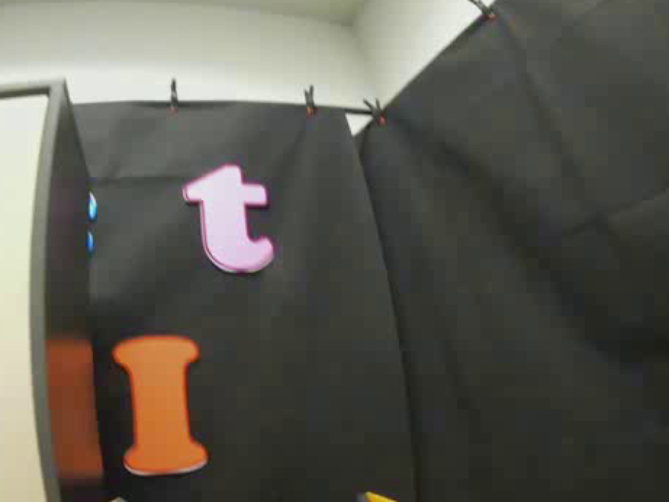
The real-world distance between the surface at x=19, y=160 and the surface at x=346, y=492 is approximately 37.7 in.
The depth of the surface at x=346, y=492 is 35.7 in.
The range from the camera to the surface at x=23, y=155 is 18.0 in.
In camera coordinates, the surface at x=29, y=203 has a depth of 17.1 in.
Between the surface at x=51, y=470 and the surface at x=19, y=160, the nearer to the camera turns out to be the surface at x=51, y=470.
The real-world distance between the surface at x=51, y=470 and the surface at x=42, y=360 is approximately 4.9 in.
